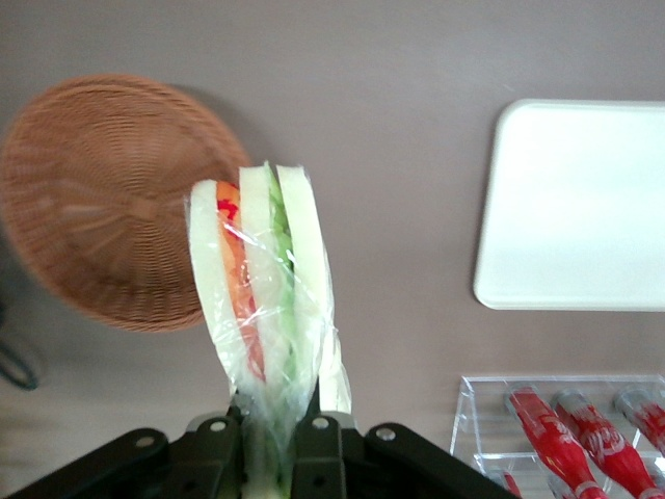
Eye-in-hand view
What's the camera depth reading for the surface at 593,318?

57.1 cm

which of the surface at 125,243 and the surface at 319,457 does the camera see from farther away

the surface at 125,243

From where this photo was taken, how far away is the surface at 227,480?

9.7 cm

